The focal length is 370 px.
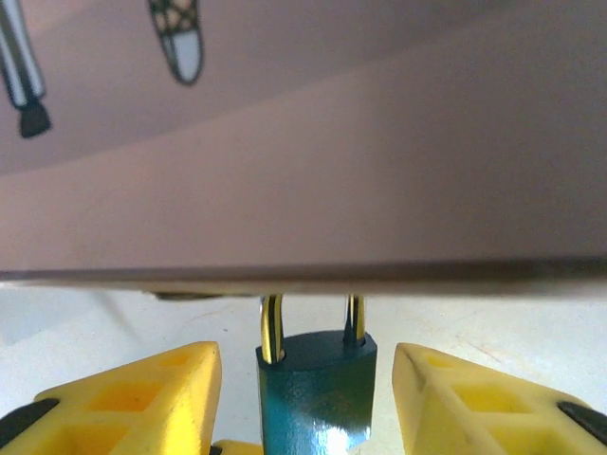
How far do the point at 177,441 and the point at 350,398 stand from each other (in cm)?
3.8

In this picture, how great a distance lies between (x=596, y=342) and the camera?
95mm

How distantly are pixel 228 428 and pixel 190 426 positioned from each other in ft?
0.358

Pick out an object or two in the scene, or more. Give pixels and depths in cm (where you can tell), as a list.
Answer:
- padlock (315, 399): 8.1 cm
- desk (493, 323): 10.5 cm
- pink tin (332, 171)

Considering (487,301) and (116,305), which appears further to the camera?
(116,305)

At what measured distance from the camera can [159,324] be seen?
172mm

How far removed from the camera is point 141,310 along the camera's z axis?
0.175 metres

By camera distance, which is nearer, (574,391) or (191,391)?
(191,391)

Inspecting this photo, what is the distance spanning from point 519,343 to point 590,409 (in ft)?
0.138

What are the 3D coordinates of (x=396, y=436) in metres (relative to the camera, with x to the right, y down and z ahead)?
(0.033, 0.073, 0.128)

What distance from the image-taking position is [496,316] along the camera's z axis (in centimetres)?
10.4

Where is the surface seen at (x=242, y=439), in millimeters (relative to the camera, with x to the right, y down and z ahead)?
(-26, 95, 165)

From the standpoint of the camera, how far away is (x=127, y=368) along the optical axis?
7.5 centimetres

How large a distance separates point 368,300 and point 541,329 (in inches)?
1.90

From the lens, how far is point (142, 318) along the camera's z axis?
17.7cm

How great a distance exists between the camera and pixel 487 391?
72mm

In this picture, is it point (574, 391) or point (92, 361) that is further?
point (92, 361)

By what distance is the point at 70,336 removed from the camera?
0.211m
